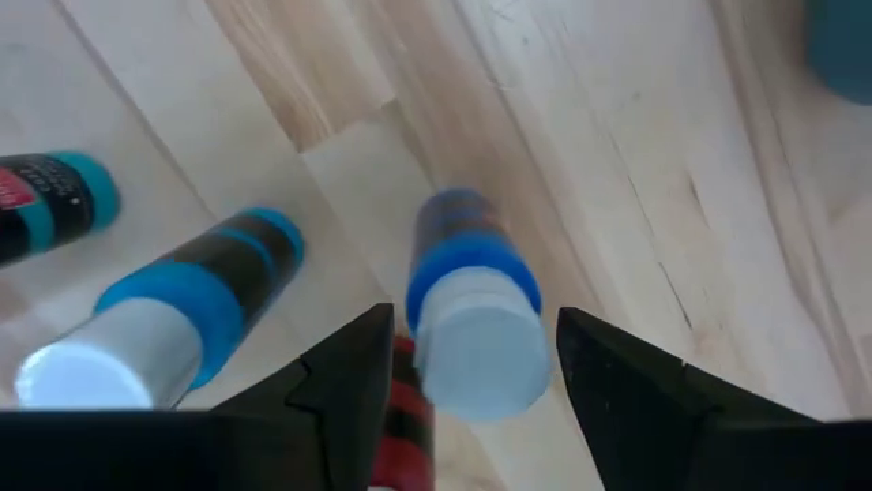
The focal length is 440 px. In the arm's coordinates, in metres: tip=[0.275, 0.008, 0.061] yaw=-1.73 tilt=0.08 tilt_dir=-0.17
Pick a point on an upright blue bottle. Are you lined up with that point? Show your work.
Upright blue bottle: pixel (470, 334)
Where the gripper would land: (479, 323)
Offset right in the image ≈ -0.005 m
Offset up in the image ≈ 0.009 m (as if seen from straight overhead; perspective puts the point's pixel below the landing spot)
Image right, in the arm's axes = (cos(yaw), sin(yaw)) = (cos(-1.73), sin(-1.73)) = (-0.159, -0.987)
Image up, in the arm's axes = (-sin(yaw), cos(yaw)) = (0.987, -0.159)
Move = offset right × image right + offset up × image up = -0.005 × (-0.159, -0.987) + 0.009 × (0.987, -0.159) = (0.010, 0.004) m
New position = tip + move = (0.275, 0.008) + (0.010, 0.004) = (0.285, 0.012) m
Distance to move = √(0.010² + 0.004²) = 0.011 m
Lined up (within 0.02 m)? 0.011 < 0.02, so yes
